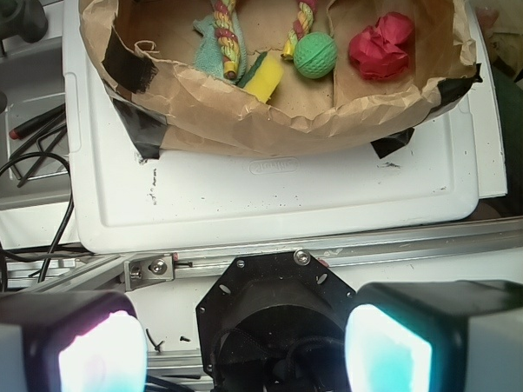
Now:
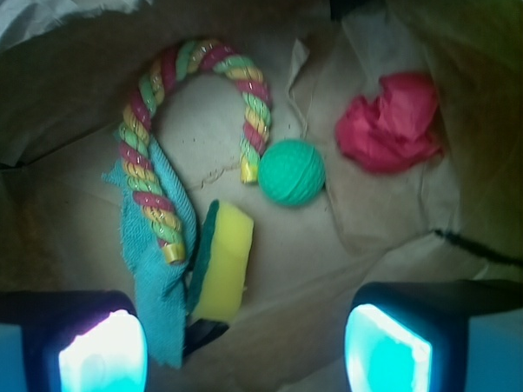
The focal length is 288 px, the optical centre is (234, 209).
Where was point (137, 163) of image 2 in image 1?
[225, 14]
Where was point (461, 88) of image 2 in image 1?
[427, 27]
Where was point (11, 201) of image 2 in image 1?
[129, 14]
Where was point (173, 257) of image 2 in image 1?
[230, 68]
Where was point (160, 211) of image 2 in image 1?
[232, 41]
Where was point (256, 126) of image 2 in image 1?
[302, 23]
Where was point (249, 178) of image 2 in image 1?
[288, 52]
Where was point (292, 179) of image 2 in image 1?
[317, 49]
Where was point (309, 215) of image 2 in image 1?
[317, 94]
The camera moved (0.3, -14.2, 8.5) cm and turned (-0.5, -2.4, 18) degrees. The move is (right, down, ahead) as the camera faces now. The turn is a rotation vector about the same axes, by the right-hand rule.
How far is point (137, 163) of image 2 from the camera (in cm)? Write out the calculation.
Same point in image 1: (225, 14)
Lens distortion: too large to triangulate
Estimated depth ≈ 16.6 cm
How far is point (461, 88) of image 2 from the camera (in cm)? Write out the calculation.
Same point in image 1: (427, 27)
Lens distortion: too large to triangulate
Estimated depth ≈ 13.4 cm
